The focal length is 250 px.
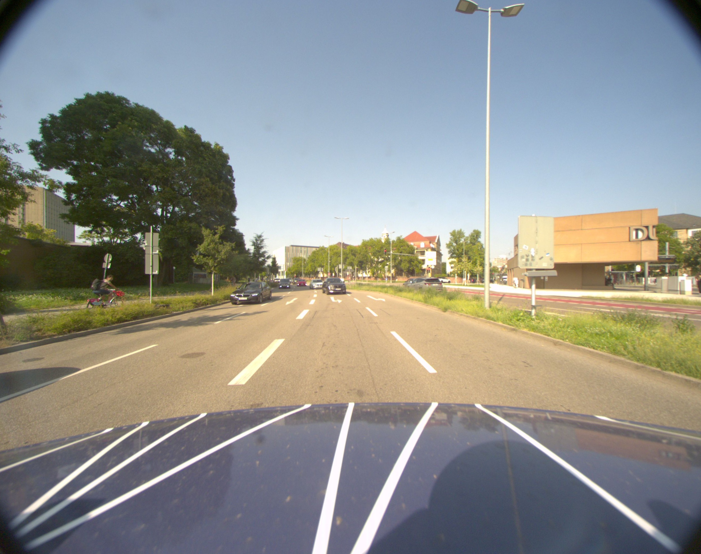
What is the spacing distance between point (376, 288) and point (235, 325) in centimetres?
1766

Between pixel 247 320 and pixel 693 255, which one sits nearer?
pixel 247 320

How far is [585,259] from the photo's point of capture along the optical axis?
24178 millimetres

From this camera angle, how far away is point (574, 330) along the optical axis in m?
5.89

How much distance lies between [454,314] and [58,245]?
39061 mm

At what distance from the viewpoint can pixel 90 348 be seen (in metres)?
6.49

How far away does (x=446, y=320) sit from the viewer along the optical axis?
9.05 m

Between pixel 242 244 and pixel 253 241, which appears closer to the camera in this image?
pixel 253 241

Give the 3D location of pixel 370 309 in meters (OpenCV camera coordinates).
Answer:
(0.98, 1.56, 12.70)

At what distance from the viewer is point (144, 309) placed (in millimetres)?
10599

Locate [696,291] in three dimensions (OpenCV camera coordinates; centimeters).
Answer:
(2709, 94, 1934)

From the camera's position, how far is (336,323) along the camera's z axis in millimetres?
9030

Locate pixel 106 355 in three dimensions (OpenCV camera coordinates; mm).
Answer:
(-5835, 1792, 5850)

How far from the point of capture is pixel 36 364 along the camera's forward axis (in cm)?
532

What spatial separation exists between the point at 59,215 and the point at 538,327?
3993cm

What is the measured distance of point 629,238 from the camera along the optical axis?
22842 mm

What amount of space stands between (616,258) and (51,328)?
37376mm

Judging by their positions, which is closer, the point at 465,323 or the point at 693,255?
the point at 465,323

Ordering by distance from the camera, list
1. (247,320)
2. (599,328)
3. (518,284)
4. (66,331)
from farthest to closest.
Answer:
1. (518,284)
2. (247,320)
3. (66,331)
4. (599,328)

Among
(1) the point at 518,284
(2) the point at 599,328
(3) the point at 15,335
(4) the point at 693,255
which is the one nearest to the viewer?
(2) the point at 599,328

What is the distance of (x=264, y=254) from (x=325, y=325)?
22.2 meters

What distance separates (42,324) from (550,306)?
21.1 metres

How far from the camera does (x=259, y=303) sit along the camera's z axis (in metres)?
16.0
